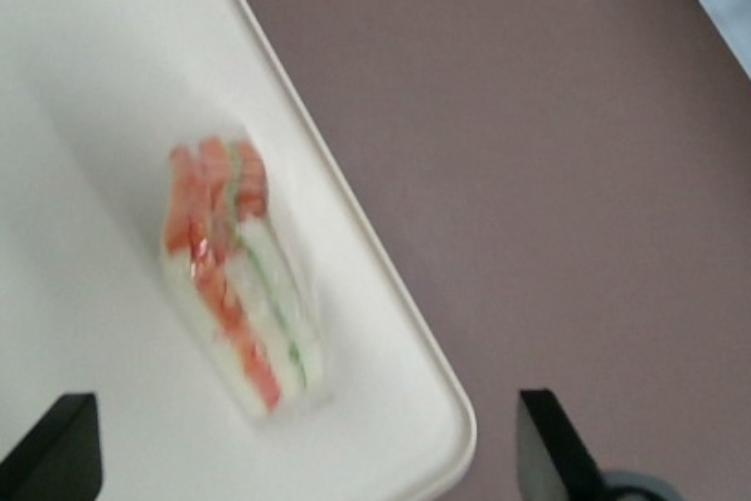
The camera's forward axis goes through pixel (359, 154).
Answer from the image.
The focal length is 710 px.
- Output the position of the wrapped sandwich relative to the camera: x, y, z in inches, axes x forward, y left, z up.
= (14.2, 2.4, -2.3)
